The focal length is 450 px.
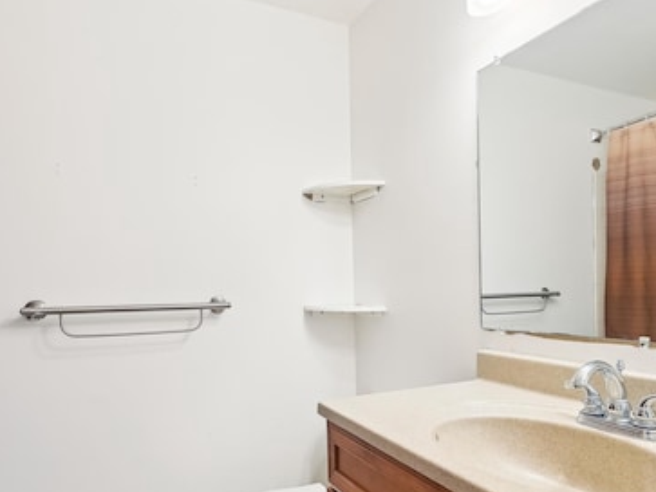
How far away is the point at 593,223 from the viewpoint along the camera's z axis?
3.62 ft

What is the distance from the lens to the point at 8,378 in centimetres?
146

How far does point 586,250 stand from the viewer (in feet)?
3.65

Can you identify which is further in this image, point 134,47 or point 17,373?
point 134,47

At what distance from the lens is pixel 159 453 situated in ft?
5.30

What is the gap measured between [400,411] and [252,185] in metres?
1.19

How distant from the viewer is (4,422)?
4.71ft

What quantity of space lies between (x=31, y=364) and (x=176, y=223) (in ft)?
2.27

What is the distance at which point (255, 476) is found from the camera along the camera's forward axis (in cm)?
176

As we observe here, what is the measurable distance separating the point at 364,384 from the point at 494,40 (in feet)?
4.54

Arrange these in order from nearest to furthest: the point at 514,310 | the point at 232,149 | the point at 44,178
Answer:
the point at 514,310 < the point at 44,178 < the point at 232,149

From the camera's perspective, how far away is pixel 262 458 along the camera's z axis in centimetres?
178

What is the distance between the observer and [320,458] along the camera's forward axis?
1887mm

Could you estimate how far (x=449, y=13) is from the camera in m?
1.57

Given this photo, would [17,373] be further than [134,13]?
No

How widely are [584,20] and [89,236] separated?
5.35 feet

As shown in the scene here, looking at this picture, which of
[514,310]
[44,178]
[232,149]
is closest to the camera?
[514,310]

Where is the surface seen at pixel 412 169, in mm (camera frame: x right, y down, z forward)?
(316, -278, 1704)

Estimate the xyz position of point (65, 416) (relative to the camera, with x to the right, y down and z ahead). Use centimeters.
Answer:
(-91, 60, 151)

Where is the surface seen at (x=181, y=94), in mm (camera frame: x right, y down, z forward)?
(-570, -576, 1797)

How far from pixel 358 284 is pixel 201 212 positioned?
74 centimetres

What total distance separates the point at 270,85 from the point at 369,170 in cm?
55

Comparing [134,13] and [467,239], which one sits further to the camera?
[134,13]
